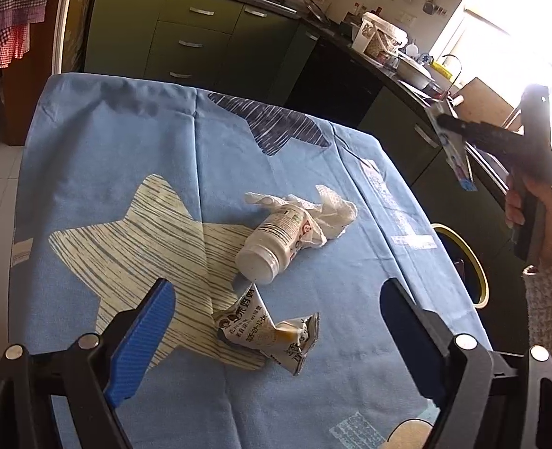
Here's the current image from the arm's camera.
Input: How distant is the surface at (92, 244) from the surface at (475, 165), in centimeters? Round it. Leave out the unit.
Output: 102
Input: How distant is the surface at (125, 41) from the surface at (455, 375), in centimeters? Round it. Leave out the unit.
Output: 185
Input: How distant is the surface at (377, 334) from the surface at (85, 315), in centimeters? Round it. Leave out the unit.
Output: 29
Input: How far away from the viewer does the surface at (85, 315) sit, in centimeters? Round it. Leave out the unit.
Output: 19
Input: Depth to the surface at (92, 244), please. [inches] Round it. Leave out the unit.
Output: 9
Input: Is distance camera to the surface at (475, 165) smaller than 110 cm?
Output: Yes.
